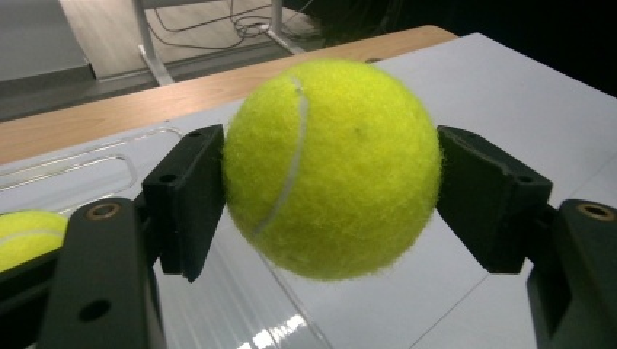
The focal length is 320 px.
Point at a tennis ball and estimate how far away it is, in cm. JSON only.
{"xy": [332, 151], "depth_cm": 6.4}
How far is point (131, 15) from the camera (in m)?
2.06
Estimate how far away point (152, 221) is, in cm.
7.5
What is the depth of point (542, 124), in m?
0.41
